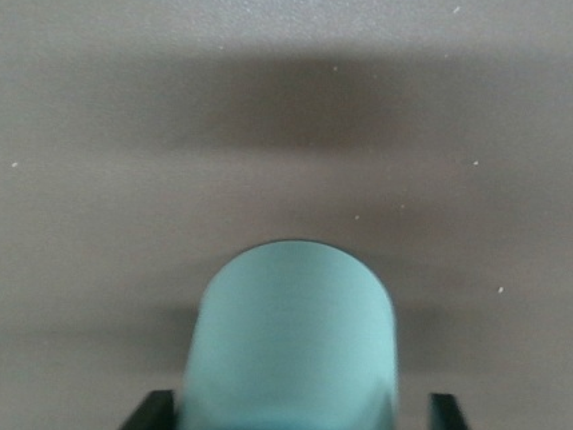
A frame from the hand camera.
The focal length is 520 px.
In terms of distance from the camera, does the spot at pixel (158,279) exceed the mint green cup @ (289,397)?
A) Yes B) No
A)
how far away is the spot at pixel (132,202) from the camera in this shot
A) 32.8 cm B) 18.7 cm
B)
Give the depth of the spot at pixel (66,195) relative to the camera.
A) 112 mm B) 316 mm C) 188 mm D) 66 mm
C)
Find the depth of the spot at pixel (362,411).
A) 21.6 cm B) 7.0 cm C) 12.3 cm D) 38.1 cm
C)
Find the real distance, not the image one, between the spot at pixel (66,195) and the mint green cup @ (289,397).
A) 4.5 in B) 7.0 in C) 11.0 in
A)
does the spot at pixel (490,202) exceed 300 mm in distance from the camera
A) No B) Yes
A)
